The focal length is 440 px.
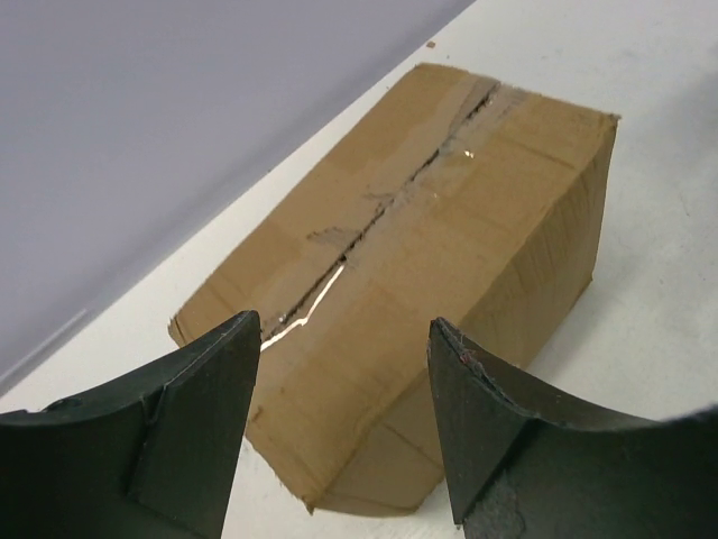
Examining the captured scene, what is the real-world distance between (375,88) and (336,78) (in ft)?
0.182

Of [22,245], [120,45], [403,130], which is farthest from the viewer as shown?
[22,245]

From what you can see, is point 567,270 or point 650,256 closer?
point 567,270

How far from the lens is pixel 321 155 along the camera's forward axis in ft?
1.871

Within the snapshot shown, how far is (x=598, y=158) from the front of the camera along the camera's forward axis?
229 mm

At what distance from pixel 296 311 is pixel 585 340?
245 millimetres

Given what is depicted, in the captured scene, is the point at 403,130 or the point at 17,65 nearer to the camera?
the point at 403,130

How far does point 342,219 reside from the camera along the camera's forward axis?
25.5cm

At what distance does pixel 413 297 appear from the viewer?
0.712ft

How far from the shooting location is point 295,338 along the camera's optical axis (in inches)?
8.90

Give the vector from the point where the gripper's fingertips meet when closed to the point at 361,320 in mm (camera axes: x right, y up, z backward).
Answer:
(8, -6, -70)

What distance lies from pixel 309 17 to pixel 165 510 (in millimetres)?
573

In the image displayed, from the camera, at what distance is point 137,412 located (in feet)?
0.231

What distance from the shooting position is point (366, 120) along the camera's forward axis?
0.971ft

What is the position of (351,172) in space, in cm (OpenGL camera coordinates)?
(-0.3, 6.3, -27.3)

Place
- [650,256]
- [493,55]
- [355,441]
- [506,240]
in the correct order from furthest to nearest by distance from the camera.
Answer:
[493,55] > [650,256] > [506,240] > [355,441]

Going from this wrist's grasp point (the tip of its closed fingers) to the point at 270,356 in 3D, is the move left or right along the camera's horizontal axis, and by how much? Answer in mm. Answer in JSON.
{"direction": "left", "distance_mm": 39}

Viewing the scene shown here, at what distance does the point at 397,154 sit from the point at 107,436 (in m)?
0.234

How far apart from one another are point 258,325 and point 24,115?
1.422 ft

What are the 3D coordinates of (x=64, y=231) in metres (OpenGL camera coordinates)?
(-0.343, 0.050, -0.512)

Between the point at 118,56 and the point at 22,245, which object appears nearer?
the point at 118,56

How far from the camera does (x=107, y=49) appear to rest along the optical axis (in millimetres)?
430

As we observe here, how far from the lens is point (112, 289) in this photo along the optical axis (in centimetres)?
58.0

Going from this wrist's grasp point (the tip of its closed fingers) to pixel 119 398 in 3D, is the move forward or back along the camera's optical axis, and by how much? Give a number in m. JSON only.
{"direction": "back", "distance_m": 0.072}

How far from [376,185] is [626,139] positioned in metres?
0.317

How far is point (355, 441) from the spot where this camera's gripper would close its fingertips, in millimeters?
73

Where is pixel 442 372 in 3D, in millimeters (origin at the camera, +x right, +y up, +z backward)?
(24, -27, -121)
